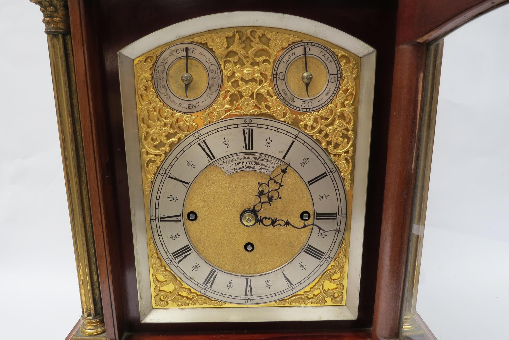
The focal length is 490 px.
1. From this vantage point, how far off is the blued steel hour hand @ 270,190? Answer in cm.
42.0 centimetres.
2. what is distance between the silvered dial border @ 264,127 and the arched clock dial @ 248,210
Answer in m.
roughly 0.072 metres
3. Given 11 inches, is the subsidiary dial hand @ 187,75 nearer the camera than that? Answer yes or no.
No.
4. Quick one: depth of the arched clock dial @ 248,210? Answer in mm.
That's 420 millimetres.
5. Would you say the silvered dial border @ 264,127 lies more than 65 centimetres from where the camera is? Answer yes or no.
No.
